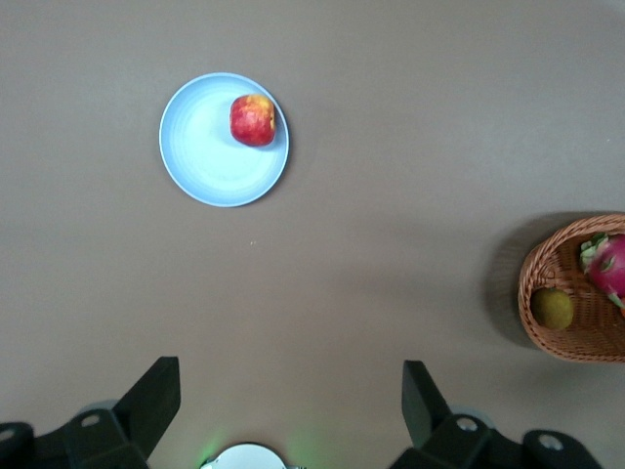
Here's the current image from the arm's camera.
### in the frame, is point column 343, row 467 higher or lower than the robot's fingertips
In the frame, point column 343, row 467 appears lower than the robot's fingertips.

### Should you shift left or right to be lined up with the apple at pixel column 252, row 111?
Looks like left.

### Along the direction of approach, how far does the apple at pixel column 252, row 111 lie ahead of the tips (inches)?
15.2 in.

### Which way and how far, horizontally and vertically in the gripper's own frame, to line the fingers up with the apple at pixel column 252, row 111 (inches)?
Shift 3.1 in to the left and 8.2 in up.

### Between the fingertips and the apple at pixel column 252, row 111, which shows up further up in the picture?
The apple at pixel column 252, row 111 is further up in the picture.

